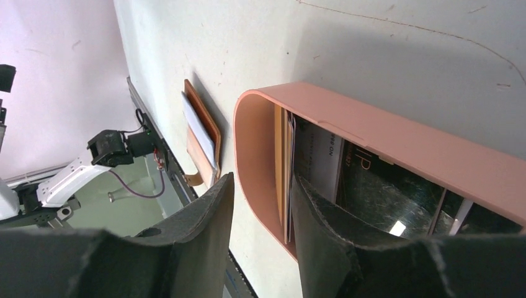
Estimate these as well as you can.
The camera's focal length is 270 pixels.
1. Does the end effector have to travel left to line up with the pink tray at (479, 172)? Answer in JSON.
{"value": false}
